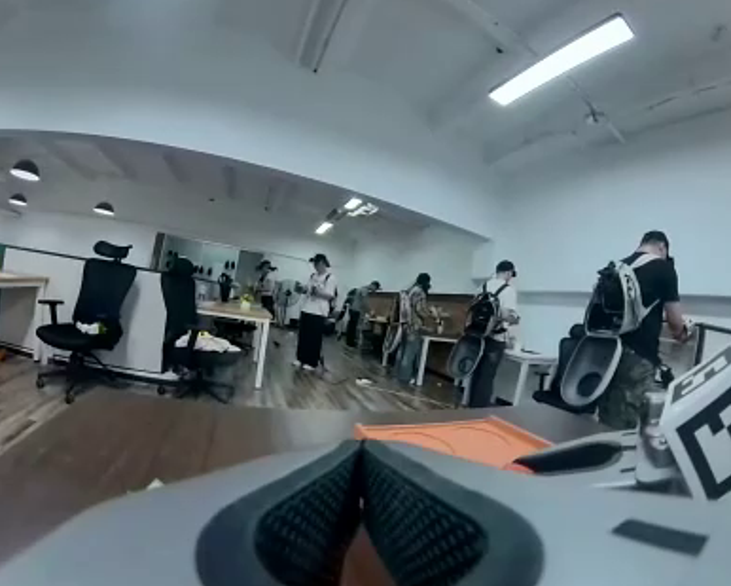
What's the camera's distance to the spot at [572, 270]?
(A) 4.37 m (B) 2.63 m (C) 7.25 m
B
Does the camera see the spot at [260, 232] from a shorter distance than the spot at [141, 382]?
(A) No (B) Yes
A
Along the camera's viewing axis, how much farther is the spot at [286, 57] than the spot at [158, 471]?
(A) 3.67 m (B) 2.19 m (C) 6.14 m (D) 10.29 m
B
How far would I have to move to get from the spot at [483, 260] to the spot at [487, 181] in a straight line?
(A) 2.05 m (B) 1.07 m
B
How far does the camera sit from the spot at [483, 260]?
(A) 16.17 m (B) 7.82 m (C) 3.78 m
C
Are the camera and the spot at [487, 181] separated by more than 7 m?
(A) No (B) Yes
A
